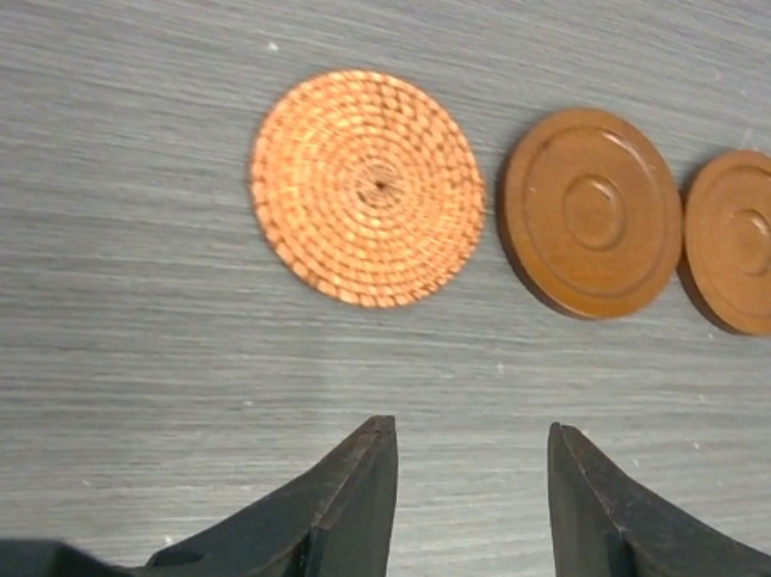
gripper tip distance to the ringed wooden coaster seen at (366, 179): 18.0 centimetres.
